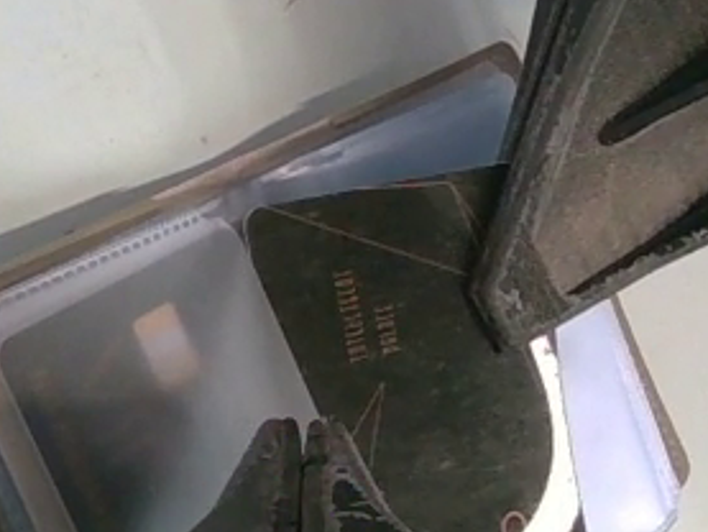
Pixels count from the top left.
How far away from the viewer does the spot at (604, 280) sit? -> 18.4 centimetres.
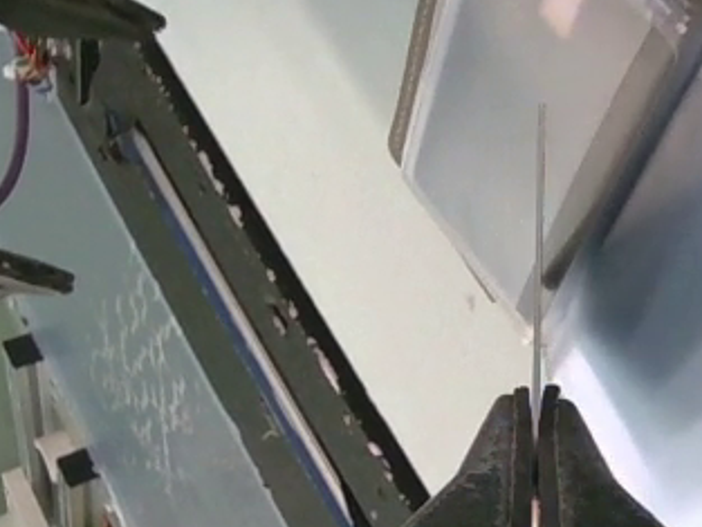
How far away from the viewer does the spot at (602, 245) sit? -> 19.5 centimetres.
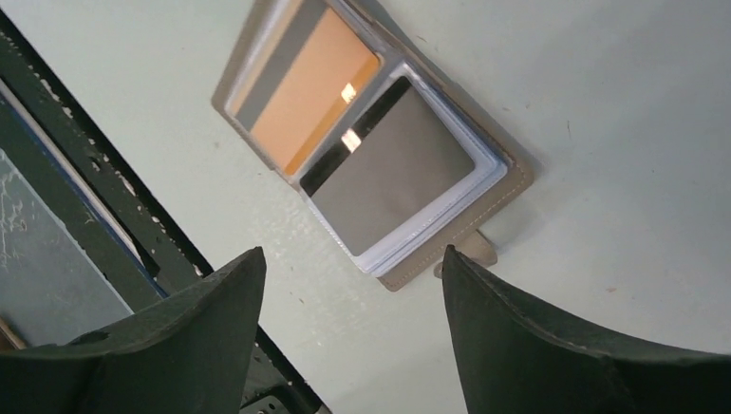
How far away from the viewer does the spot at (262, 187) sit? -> 25.9 centimetres.
